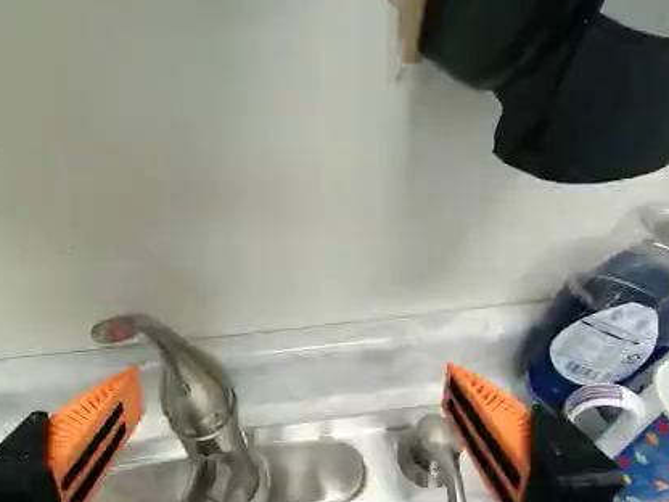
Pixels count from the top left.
<question>Please tell me the depth of the label near <611, 327> as seen from the camera. Give it in cm.</question>
<answer>Depth: 33.2 centimetres.</answer>
<question>Pixel <190, 131> vs pixel <465, 201>: is the first one farther from the camera? (yes/no)</question>
<answer>No.</answer>
<question>Between pixel <197, 337> and pixel <383, 171>, which is further from where the shot was taken?</question>
<answer>Pixel <197, 337> is more distant.</answer>
<question>Does the camera see the small soap pump near <446, 472> at a greater distance than pixel <417, 150>? (yes/no)</question>
<answer>Yes.</answer>
<question>I want to know how far pixel <401, 127> is from the camera. Give it in cm.</question>
<answer>The camera is 26.0 centimetres from pixel <401, 127>.</answer>
<question>Not the pixel distance, the real one: how far is the small soap pump near <446, 472> from the label near <611, 327> in cm?</question>
<answer>Best guess: 17.8 centimetres.</answer>
<question>Please tell me the depth of pixel <629, 108> as seen from the camera. Give it in cm.</question>
<answer>About 16.8 centimetres.</answer>
